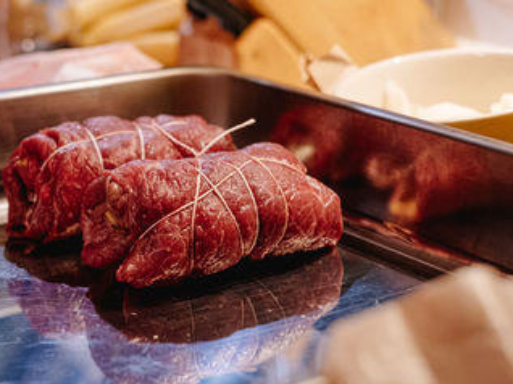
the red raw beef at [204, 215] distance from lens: 555 mm
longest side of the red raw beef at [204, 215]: 110 mm
